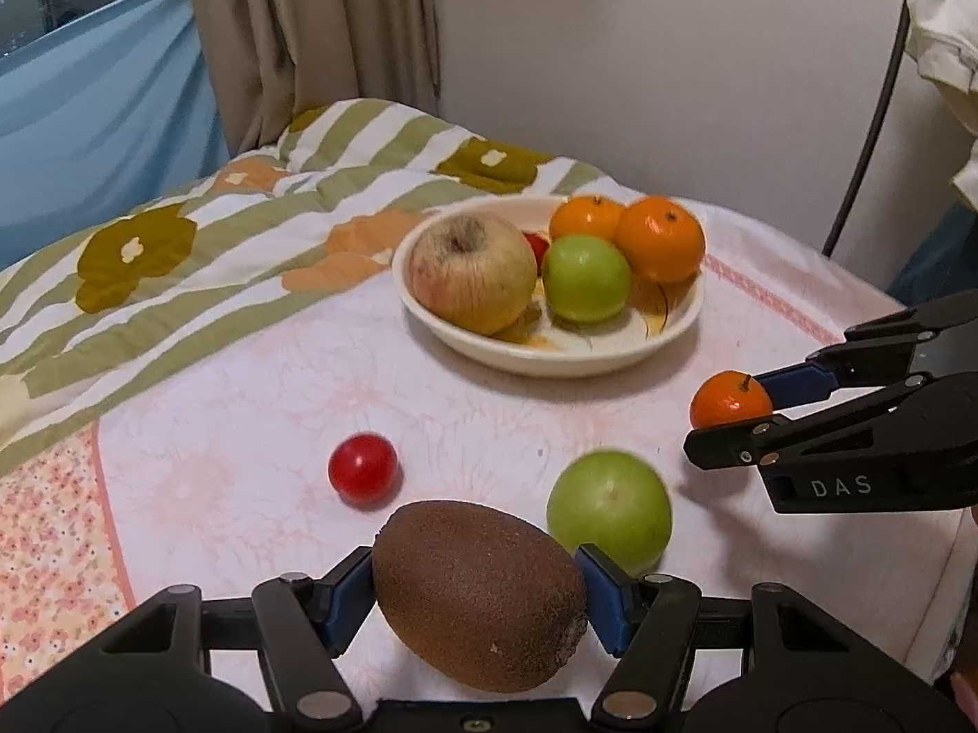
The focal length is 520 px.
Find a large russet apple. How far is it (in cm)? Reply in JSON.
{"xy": [472, 266], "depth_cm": 26.6}
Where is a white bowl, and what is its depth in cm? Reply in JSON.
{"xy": [657, 316], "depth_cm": 32.4}
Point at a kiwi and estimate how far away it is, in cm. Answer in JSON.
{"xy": [472, 585], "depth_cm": 12.5}
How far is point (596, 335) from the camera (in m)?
0.312
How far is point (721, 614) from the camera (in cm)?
9.3
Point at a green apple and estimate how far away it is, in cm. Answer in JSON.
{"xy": [611, 501], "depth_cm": 19.1}
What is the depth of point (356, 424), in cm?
27.7
